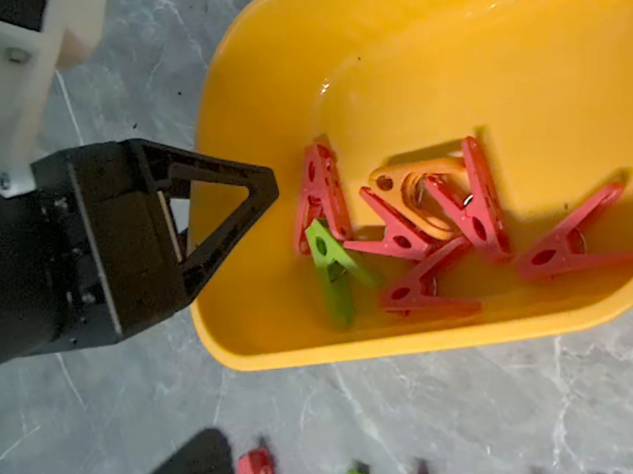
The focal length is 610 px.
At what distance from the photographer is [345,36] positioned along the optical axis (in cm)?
33.4

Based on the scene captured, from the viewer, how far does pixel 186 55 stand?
491 mm

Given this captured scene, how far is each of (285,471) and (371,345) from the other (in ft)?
0.482

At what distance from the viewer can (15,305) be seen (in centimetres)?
22.6

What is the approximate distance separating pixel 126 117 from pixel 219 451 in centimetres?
45.8

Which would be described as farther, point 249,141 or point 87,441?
point 87,441

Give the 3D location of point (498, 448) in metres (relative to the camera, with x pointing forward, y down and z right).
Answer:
(0.268, 0.084, 0.078)

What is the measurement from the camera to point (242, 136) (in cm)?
34.0

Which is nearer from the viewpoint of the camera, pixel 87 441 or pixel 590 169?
pixel 590 169

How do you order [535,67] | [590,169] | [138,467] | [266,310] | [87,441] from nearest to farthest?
[590,169] → [535,67] → [266,310] → [138,467] → [87,441]

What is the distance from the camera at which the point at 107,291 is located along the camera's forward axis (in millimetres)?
237

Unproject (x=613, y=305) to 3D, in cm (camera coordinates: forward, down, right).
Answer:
(17.0, 2.0, 8.6)

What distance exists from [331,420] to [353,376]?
0.024 m

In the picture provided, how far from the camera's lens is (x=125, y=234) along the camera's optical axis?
241 millimetres

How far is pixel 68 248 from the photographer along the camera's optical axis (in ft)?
0.779

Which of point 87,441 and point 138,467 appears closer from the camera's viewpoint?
point 138,467

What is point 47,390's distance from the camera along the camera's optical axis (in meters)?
0.558

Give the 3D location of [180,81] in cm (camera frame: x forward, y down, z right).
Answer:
(48.9, -10.9, -9.3)

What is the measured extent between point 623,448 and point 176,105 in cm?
37.8

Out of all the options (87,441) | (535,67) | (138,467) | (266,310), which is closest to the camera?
(535,67)

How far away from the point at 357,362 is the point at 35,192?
161 millimetres

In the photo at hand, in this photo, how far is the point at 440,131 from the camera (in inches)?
11.83

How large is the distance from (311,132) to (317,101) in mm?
17
